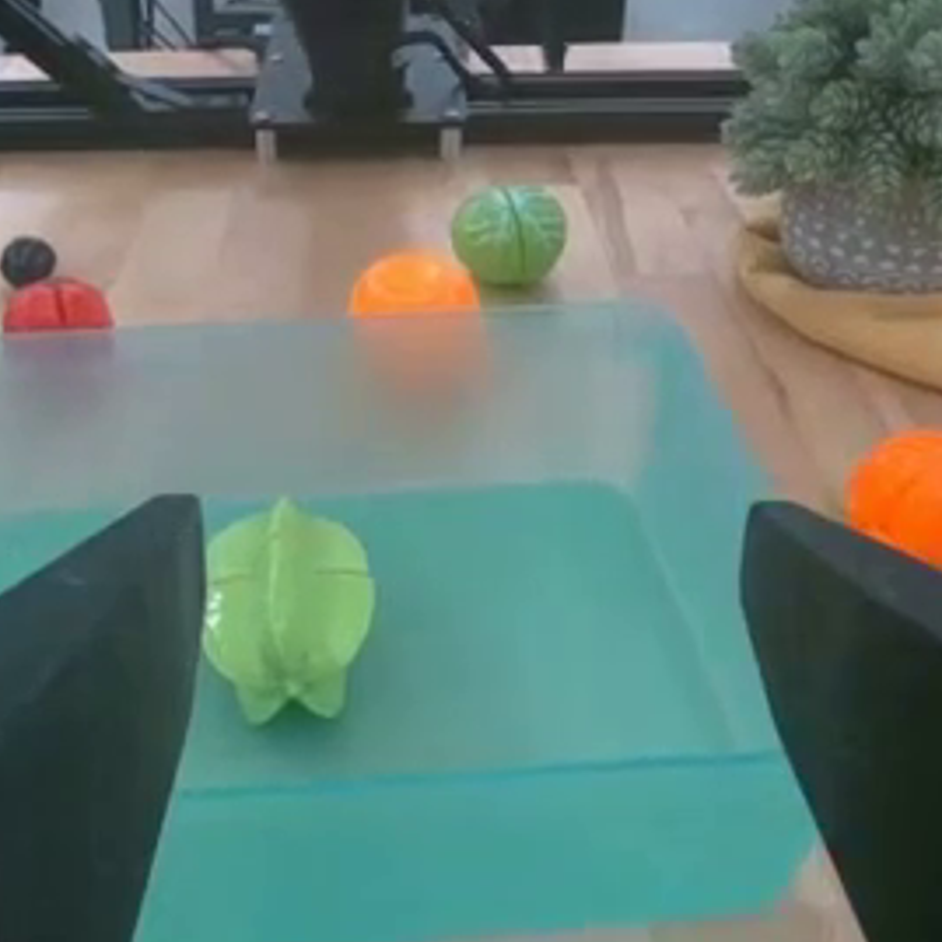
the bushy green plant at 922,103 distance from viewpoint: 41.6 centimeters
width across the green fruit at 513,225: 5.0 centimeters
distance between the green fruit at 513,225 and the bushy green plant at 922,103: 16.8 centimeters
